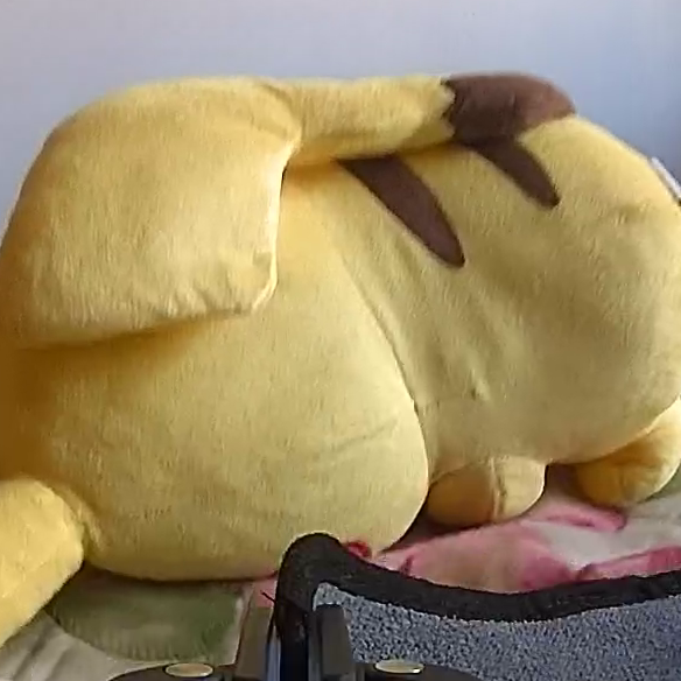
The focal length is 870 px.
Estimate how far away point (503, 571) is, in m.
0.38
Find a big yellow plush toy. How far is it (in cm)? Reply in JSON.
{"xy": [257, 316], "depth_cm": 36.0}
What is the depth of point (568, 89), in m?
1.40
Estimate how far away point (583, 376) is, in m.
0.41
